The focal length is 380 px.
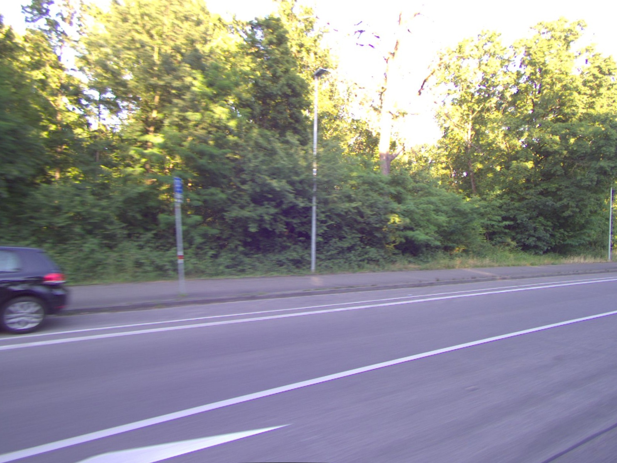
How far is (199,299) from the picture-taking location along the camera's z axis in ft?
32.6

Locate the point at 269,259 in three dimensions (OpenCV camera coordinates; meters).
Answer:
(-1.73, 1.17, 16.58)

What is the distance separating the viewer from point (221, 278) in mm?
13641

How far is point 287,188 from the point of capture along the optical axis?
14912 mm

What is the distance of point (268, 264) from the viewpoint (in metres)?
16.2

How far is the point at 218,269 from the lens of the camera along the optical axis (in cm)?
1447

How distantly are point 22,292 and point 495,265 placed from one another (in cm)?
2337

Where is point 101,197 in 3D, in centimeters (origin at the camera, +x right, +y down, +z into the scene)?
(-736, -115, 1311)

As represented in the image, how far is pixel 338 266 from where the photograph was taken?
17.6m

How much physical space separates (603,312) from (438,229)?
17.9m

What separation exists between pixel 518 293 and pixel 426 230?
10.7 meters

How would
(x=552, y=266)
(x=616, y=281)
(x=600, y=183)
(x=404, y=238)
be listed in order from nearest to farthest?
(x=616, y=281)
(x=404, y=238)
(x=552, y=266)
(x=600, y=183)

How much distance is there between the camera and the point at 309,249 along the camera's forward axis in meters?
17.1

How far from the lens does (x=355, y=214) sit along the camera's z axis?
753 inches

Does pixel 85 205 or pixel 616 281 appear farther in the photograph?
pixel 616 281

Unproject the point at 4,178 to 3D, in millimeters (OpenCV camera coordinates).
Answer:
(-10480, -1772, 12547)

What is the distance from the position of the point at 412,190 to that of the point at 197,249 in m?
21.2

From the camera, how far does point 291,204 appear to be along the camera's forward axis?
1762 centimetres

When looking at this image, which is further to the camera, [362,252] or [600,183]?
[600,183]

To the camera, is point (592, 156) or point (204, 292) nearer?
point (204, 292)

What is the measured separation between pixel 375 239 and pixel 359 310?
38.4 feet

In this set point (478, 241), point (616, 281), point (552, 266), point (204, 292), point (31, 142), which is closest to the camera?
point (204, 292)

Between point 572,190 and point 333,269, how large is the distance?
75.0ft
